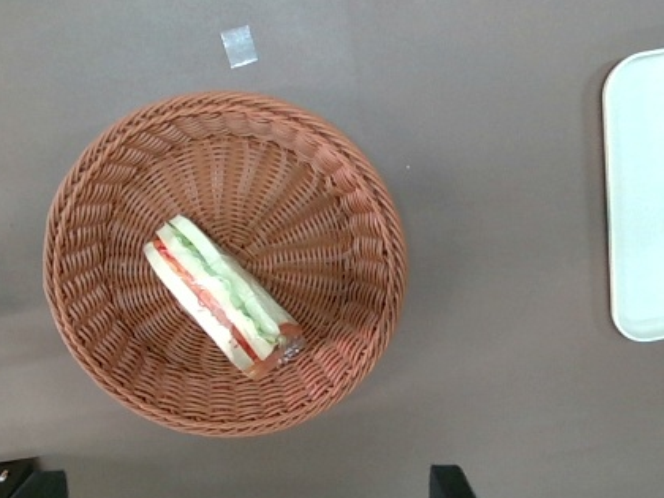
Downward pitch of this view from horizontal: 75 deg
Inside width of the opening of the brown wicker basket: 27.5 cm
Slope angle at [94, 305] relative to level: 61 deg
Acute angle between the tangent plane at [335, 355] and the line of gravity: 34 deg
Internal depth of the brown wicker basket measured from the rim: 4.5 cm
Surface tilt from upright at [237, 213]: 88 deg
